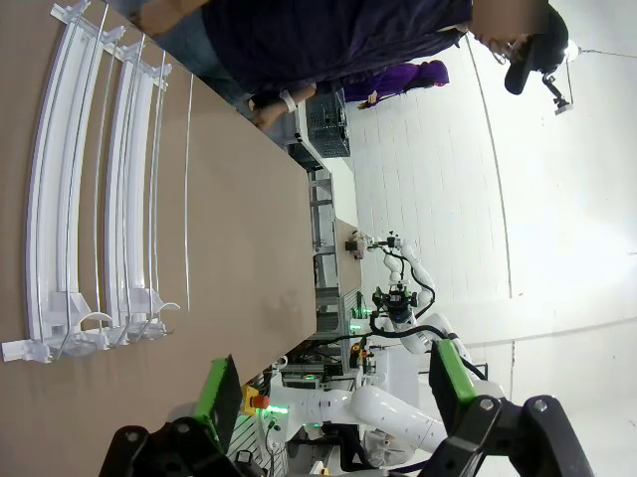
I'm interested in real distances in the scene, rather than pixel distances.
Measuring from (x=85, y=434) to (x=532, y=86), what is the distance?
5.285m

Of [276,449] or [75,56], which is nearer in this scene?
[75,56]

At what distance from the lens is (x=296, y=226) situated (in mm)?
1139

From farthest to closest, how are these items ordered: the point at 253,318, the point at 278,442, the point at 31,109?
1. the point at 278,442
2. the point at 253,318
3. the point at 31,109

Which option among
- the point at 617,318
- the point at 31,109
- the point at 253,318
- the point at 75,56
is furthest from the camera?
the point at 617,318

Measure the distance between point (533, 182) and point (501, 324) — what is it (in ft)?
6.054

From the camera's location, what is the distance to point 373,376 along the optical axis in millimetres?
2968

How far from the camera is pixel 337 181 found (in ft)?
10.229

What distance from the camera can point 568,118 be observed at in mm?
3696

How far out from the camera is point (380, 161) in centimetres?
463.6

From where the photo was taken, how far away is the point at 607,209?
3.514 meters

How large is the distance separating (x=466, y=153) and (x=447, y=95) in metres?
0.859

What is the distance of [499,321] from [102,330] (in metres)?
4.514

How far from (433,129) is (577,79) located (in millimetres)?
2232

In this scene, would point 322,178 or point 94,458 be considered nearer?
point 94,458

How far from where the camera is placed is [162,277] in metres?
0.480

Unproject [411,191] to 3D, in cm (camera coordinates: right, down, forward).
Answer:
(111.3, -85.0, 451.9)

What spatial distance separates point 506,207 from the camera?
4.107 m

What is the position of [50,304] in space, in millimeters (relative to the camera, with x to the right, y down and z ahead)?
(-272, 47, 281)

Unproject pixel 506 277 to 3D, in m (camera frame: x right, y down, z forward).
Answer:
(2.237, 0.260, 4.084)

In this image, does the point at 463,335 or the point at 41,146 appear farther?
the point at 463,335

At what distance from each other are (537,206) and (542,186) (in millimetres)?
269

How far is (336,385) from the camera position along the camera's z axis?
3106 millimetres
